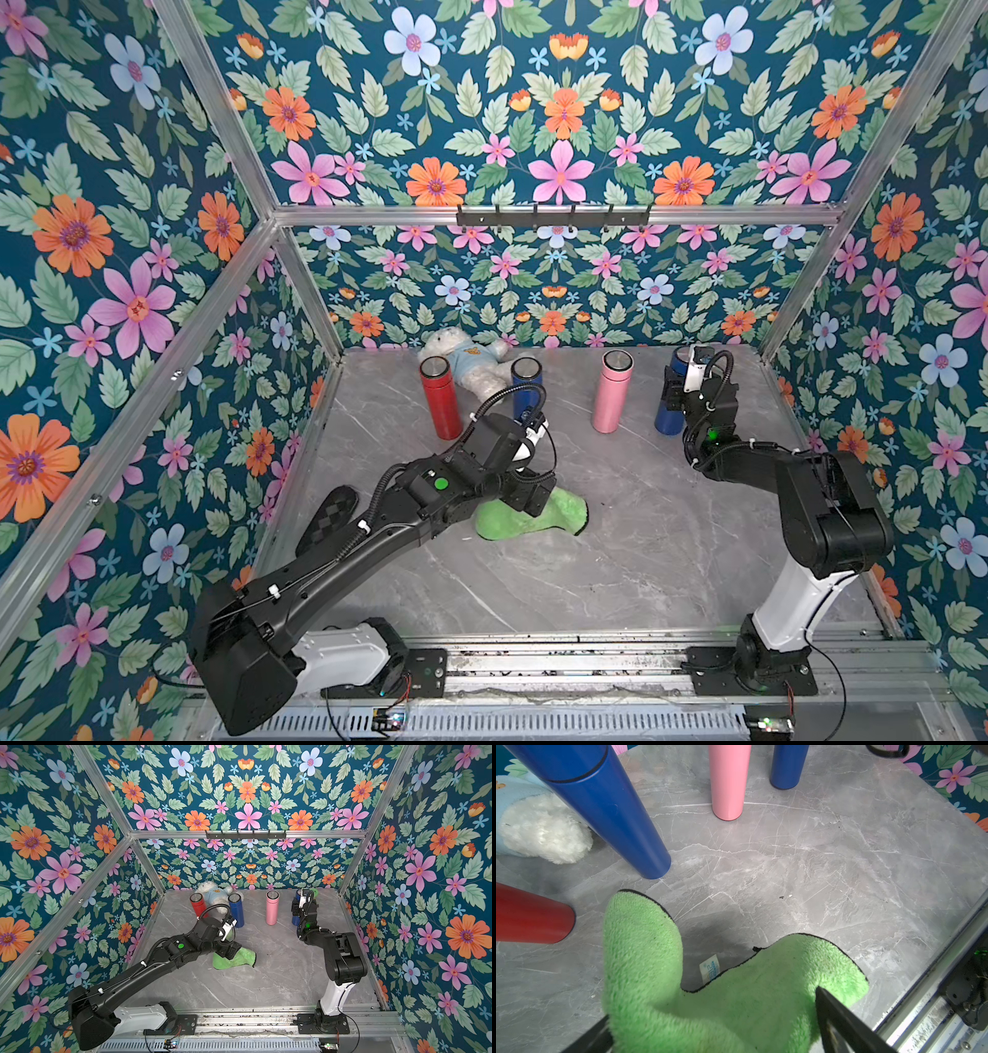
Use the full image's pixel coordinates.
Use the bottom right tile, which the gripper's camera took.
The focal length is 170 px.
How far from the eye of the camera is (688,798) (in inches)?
14.71

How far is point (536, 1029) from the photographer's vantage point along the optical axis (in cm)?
25.0

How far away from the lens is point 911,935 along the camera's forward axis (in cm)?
31.2

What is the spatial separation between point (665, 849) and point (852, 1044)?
0.314 metres

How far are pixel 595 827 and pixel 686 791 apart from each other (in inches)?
9.72

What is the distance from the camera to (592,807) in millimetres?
163

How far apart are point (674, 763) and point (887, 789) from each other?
50.5 centimetres

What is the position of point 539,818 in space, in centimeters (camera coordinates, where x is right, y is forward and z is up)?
(-23.4, 20.7, 9.3)

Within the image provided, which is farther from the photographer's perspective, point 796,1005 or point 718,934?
point 718,934

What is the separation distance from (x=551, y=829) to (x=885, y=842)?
0.568 metres

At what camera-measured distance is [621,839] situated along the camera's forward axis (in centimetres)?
21.0

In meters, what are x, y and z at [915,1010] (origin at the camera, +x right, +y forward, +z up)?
(0.297, 0.279, -0.168)

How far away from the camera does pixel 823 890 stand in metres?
0.329

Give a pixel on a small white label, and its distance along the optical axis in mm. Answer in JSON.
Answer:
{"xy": [710, 968], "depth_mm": 282}

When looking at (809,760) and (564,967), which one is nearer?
(564,967)

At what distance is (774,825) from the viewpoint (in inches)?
14.34

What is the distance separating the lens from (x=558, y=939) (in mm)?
276

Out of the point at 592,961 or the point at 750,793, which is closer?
the point at 592,961

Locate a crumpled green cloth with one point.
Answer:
(644, 958)
